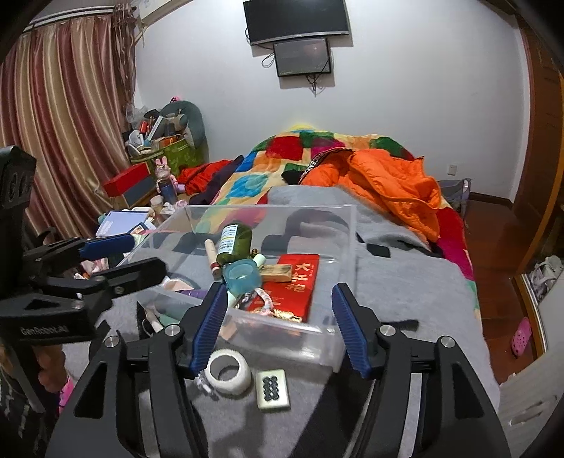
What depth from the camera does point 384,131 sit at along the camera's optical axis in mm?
1425

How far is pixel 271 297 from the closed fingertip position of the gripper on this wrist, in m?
0.09

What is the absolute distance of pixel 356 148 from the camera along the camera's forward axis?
0.81 metres

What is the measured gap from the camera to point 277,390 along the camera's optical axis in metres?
0.14

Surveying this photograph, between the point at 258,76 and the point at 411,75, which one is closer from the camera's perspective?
the point at 411,75

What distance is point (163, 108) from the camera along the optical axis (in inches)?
63.27

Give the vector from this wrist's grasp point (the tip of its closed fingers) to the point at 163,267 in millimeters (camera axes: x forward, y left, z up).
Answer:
(2, 77, 14)

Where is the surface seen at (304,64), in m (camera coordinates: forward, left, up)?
(1.194, -0.193, 1.205)

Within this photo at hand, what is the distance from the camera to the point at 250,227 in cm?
29.9

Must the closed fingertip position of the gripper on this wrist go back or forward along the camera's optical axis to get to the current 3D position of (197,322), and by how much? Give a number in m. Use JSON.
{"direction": "back", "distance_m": 0.048}

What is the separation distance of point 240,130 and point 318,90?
2.468 feet

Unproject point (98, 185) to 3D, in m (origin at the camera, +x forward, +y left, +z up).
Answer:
(1.346, 1.521, 0.413)

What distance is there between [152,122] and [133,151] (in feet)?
1.07

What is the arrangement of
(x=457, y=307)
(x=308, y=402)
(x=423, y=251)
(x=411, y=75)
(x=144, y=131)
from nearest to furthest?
(x=308, y=402)
(x=457, y=307)
(x=423, y=251)
(x=411, y=75)
(x=144, y=131)

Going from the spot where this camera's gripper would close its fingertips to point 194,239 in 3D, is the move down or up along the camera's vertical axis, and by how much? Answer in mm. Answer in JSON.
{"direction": "up", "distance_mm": 26}

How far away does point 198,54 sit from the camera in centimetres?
131.4

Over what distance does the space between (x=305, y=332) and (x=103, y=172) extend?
81.97 inches

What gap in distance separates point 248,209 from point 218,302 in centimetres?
19.5

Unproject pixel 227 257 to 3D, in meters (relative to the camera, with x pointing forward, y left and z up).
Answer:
(0.259, 0.060, -0.029)

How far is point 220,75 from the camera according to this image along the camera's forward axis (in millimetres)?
1429

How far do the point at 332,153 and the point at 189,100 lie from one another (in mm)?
1755

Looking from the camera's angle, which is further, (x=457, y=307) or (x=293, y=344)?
(x=457, y=307)

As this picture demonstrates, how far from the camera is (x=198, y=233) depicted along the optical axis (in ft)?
1.12

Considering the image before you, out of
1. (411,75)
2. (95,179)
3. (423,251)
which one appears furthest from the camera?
(95,179)

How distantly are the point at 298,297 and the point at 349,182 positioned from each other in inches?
14.34

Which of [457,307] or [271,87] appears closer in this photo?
[457,307]

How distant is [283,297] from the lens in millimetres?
212
